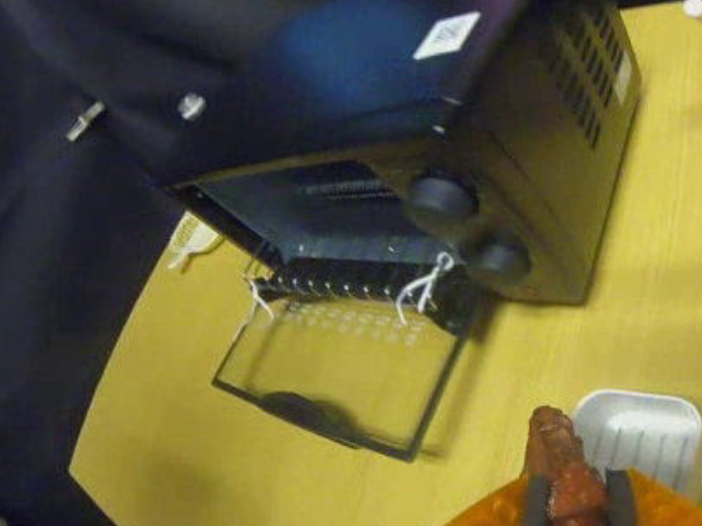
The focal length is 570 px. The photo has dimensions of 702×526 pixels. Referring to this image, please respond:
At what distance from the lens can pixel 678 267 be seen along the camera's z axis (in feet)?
1.036

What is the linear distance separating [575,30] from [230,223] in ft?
1.138

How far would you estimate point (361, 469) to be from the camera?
0.399 meters

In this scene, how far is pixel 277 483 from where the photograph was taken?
0.454 m

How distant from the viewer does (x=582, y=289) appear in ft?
1.098

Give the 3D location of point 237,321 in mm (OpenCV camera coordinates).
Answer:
(-126, 70, 611)

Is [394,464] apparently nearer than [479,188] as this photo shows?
No

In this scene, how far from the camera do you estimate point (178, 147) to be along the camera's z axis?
1.577 feet

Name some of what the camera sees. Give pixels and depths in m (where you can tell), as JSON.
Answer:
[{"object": "food", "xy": [568, 490]}, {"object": "small white dish", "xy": [643, 429], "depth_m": 0.250}, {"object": "oven", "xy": [434, 107], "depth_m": 0.252}]

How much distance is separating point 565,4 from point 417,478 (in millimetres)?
370

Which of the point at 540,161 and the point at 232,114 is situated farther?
the point at 232,114

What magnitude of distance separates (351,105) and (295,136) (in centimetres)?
4.2

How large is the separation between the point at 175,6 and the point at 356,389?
834 mm

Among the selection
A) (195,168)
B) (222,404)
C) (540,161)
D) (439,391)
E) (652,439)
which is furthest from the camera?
(222,404)

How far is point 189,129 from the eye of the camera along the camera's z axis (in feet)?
1.608

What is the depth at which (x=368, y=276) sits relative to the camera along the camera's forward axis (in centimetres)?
44.8

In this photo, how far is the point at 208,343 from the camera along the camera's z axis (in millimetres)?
644

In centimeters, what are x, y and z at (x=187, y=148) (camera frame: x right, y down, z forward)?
(-14.3, -10.3, 45.6)
